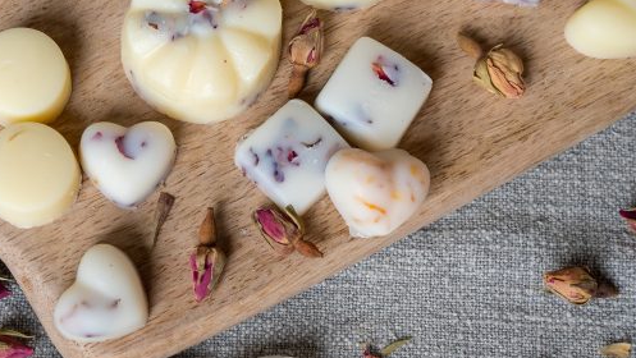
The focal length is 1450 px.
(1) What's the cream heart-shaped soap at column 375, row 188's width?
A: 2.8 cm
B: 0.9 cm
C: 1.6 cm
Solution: A
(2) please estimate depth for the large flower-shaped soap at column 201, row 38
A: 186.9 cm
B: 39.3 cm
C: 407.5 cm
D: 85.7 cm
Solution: B
